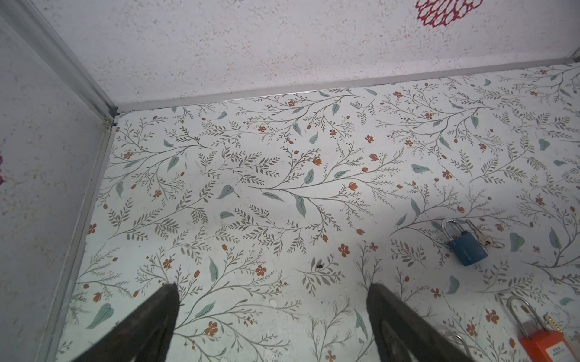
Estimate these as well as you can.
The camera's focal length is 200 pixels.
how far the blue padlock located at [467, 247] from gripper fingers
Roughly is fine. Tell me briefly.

I estimate 35cm.

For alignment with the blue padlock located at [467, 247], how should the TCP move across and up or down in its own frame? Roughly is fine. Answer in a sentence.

It's 28cm to the right and 13cm down in the gripper's frame.

